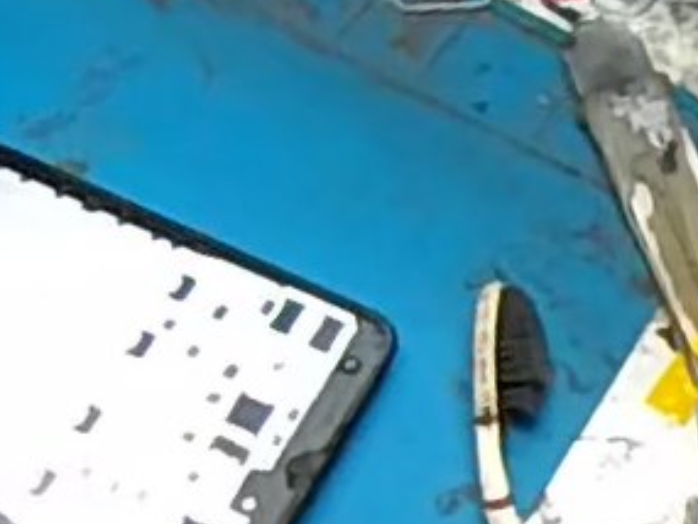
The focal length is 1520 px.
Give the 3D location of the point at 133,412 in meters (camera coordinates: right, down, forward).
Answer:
(-0.043, 0.030, 0.327)

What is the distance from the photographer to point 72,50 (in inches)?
15.24

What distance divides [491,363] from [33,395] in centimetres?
9.5

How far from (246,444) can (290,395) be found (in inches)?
0.53

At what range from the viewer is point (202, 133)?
0.372 meters

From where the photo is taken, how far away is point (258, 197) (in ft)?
1.175

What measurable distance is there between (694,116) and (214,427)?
0.134 meters

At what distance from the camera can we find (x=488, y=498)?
0.308 meters

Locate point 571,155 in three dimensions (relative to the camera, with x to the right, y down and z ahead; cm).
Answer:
(5.2, -2.5, 35.5)

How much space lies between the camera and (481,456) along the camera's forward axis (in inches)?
12.29

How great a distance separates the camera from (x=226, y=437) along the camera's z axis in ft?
1.058

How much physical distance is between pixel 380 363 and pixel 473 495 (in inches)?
1.37

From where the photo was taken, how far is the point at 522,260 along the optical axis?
0.343 m

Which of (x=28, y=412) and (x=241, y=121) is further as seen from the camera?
(x=241, y=121)

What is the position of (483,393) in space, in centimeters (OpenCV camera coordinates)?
(2.8, 2.7, 31.6)

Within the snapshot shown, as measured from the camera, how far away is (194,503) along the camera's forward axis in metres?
0.316

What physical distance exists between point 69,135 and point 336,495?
4.61 inches

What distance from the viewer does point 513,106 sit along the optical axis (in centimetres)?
36.4

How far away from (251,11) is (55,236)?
77 millimetres
